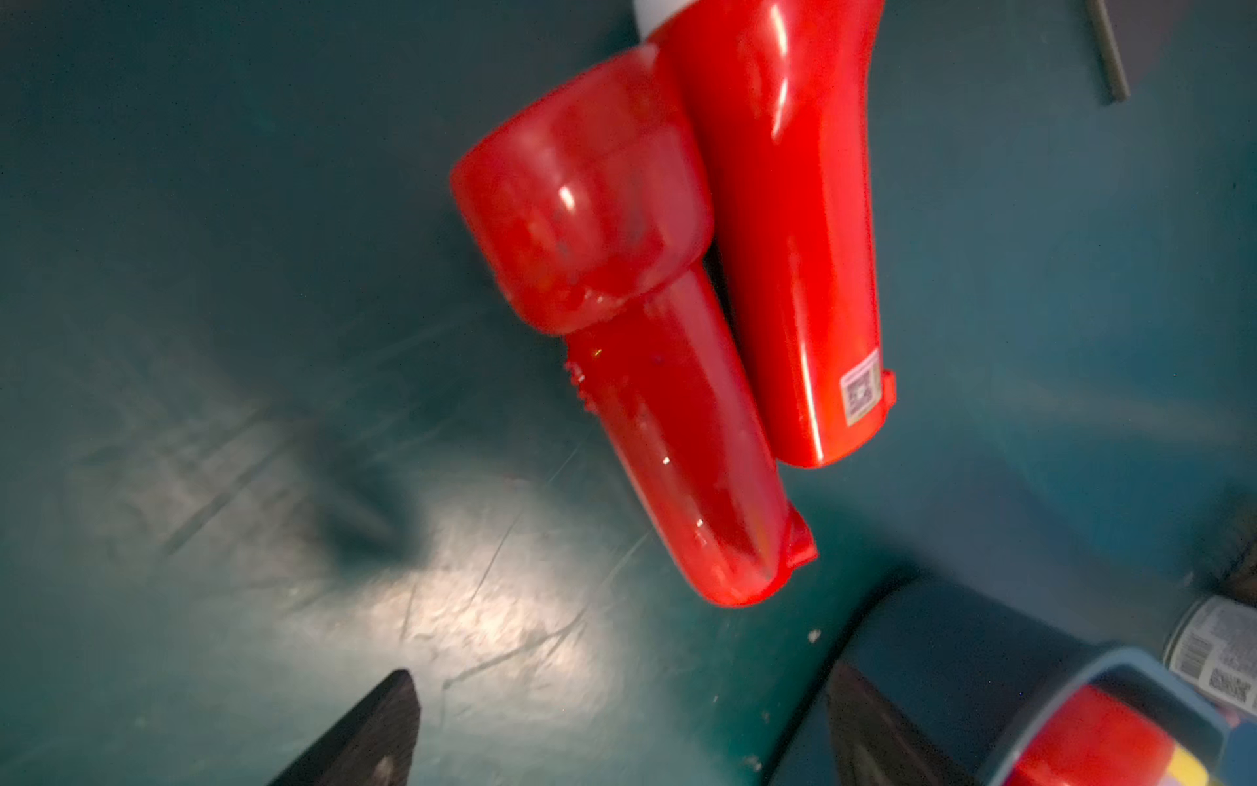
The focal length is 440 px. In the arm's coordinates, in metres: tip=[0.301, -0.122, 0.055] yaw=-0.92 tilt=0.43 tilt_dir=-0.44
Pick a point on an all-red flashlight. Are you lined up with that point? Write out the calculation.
All-red flashlight: pixel (645, 340)
Spot straight below the gripper: (569, 556)
Gap right in the picture ~ 0.009 m
Gap up in the picture ~ 0.063 m
Picture right, in the arm's axes = (cos(yaw), sin(yaw)) = (cos(-0.92), sin(-0.92)) = (0.606, -0.796)
Picture up, in the arm's axes = (-sin(yaw), cos(yaw)) = (0.796, 0.606)
Move = gap right * picture right + gap up * picture up = 0.009 * (0.606, -0.796) + 0.063 * (0.796, 0.606) = (0.056, 0.031) m
Target = tip + move = (0.301, -0.122) + (0.056, 0.031) = (0.357, -0.091) m
Distance to move = sqrt(0.056**2 + 0.031**2) = 0.064 m
Lined up (within 0.02 m)? 0.064 >= 0.02, so no
